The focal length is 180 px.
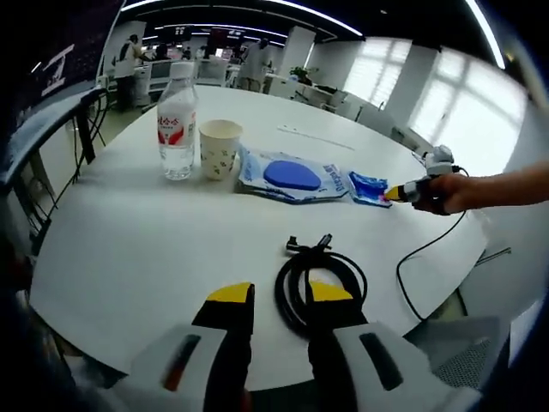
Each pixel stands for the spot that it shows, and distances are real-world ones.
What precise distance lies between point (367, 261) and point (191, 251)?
0.804 feet

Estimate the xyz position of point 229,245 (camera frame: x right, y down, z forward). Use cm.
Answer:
(-6.0, 4.8, 20.6)

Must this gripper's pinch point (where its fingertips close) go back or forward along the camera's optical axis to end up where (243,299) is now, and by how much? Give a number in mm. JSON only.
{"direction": "back", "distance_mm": 37}

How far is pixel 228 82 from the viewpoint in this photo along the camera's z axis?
226.8 centimetres

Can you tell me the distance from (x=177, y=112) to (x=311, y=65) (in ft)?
22.320

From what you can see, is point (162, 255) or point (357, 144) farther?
point (357, 144)

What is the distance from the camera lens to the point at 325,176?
361 mm

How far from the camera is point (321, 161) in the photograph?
0.438m

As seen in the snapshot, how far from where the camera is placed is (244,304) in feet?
0.273

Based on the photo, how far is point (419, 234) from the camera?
34.7 centimetres

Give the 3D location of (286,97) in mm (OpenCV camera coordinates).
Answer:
(134, -2003, 2963)

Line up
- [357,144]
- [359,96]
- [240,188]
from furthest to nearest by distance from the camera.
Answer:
[359,96], [357,144], [240,188]

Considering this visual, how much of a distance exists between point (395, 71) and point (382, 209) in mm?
3865

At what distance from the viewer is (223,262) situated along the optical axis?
0.615ft

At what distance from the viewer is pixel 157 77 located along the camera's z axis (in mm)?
1651

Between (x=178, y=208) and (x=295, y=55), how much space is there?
6.599m

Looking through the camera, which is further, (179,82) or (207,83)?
(207,83)

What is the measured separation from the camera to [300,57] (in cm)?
455.6

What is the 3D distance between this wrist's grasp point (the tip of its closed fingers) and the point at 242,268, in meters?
0.078

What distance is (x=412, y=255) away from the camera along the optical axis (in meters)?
0.284

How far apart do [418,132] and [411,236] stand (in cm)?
284.3

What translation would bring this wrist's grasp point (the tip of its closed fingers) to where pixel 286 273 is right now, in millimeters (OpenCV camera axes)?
(10, 27, 70)

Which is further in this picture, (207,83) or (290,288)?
(207,83)

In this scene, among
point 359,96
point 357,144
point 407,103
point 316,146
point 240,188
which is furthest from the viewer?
point 359,96

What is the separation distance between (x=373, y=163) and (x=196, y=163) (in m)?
0.572

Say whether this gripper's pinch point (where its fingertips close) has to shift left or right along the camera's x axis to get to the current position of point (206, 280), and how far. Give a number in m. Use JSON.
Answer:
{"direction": "left", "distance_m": 0.074}

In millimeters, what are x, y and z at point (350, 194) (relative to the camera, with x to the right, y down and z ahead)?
(151, -22, 365)
